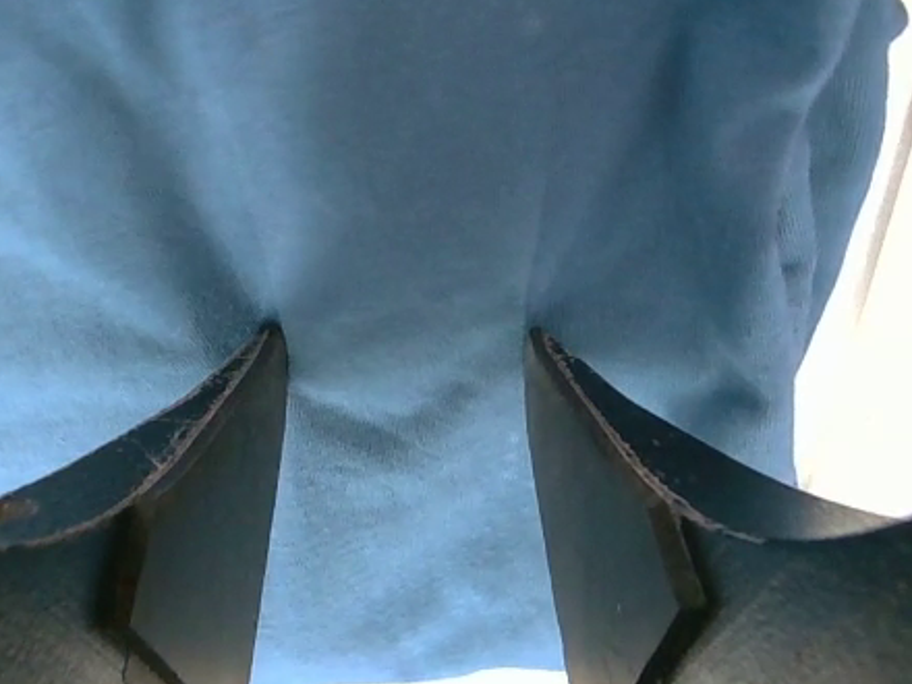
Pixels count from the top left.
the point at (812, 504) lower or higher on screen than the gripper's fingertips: lower
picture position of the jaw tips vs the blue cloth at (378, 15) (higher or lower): lower
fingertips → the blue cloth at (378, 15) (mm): 61
